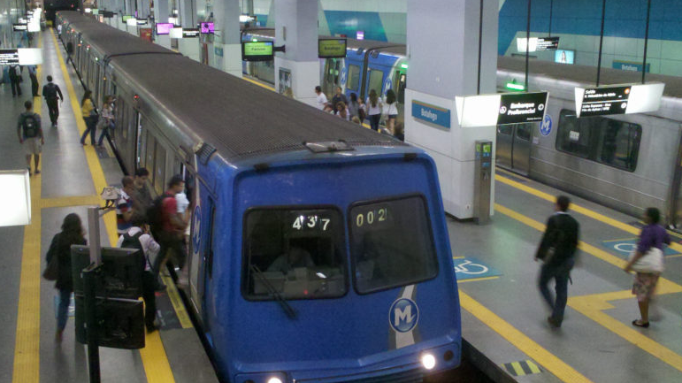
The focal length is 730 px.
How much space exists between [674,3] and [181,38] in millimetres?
19523

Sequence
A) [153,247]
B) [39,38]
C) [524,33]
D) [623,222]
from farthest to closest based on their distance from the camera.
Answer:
[39,38]
[524,33]
[623,222]
[153,247]

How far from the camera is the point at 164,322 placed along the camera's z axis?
7606 mm

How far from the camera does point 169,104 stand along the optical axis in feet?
30.4

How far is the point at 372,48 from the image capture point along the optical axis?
69.9ft

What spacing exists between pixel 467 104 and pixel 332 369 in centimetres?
542

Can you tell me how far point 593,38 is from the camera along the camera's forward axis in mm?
25953

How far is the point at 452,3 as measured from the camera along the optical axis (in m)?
11.6

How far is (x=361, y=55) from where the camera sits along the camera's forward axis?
71.2 ft

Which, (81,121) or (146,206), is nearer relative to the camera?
(146,206)

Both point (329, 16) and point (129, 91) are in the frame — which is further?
point (329, 16)

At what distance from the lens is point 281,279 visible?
5.84 m

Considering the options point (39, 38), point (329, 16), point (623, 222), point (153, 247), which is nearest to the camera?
point (153, 247)

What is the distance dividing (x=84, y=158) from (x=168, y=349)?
10398 millimetres

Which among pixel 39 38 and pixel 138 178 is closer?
pixel 138 178

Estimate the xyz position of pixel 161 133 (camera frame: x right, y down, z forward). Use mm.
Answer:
(-2295, -746, 9272)

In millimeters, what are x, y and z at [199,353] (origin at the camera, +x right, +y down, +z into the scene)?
(-1324, 1512, 6827)

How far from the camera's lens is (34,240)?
10.9 m

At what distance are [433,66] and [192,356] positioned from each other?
7.31 metres

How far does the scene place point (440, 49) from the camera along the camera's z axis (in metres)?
12.1

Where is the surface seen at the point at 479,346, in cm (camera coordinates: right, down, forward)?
(149, 166, 792)

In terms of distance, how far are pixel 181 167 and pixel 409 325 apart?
3.29 metres

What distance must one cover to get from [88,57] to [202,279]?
1897cm
